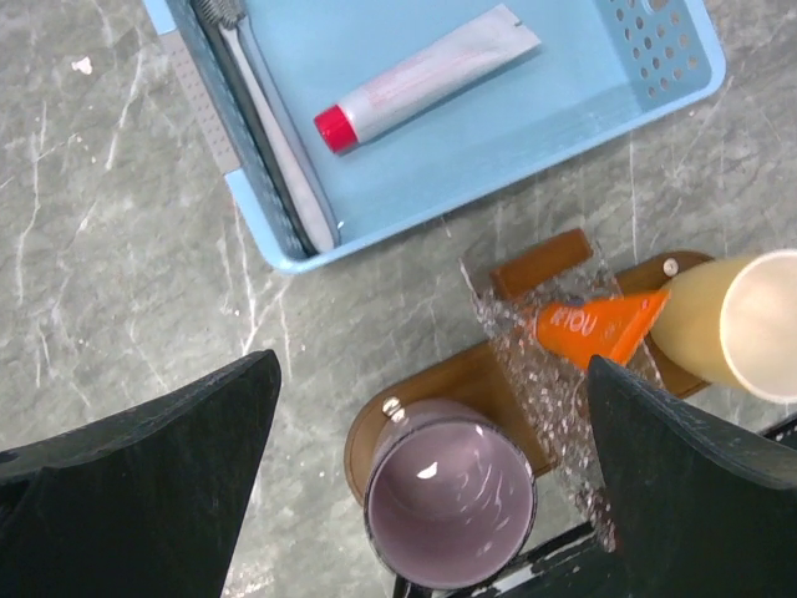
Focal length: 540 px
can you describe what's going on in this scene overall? a gripper is looking down at a grey marbled surface with a blue plastic basket holding a white tube and a brush. below it there's a brown wooden holder with a purplish cup, a cream cup and an orange tube between them. the two dark gripper fingers come in from the bottom corners.
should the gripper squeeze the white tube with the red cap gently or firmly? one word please gently
Which side would I find the pale toothbrush located at (273, 132) on relative to my fingers, left or right? left
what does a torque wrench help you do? it lets you tighten a bolt or nut to a specific torque.
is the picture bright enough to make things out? yes, it's bright enough
How far off is the orange toothpaste tube located at (599, 328) from the hand's fingertips? roughly 4.8 inches
